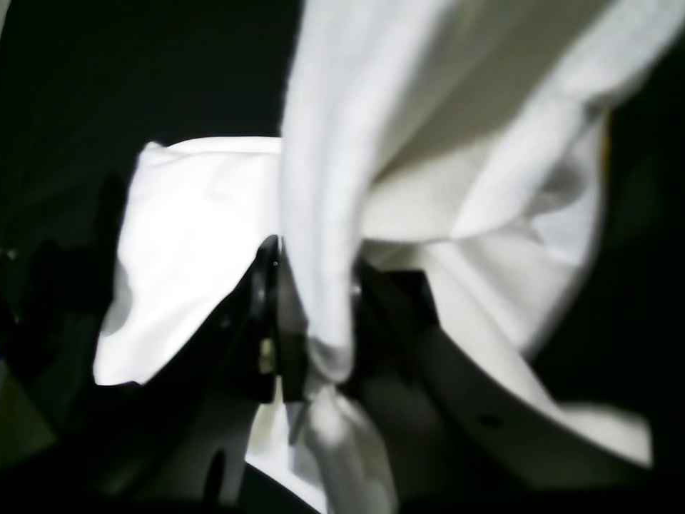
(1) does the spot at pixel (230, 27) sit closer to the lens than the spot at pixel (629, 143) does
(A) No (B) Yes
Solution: (A) No
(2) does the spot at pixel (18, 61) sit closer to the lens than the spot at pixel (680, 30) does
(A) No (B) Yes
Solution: (A) No
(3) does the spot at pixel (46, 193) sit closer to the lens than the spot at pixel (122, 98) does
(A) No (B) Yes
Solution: (A) No
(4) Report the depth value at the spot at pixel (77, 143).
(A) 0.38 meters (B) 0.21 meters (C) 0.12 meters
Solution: (A) 0.38 meters
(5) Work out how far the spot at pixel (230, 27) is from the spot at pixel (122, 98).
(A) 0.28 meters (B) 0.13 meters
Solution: (B) 0.13 meters
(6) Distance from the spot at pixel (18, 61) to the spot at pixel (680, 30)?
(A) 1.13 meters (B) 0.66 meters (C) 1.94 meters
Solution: (B) 0.66 meters
